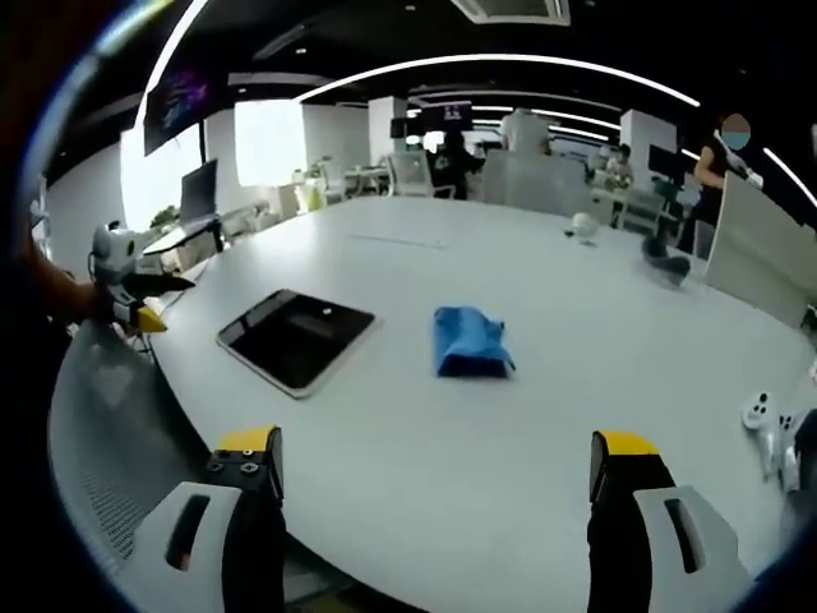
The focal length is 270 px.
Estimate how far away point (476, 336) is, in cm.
29.1
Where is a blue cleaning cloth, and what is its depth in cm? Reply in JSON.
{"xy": [469, 350], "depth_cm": 27.0}
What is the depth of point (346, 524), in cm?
14.9
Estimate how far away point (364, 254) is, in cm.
58.2
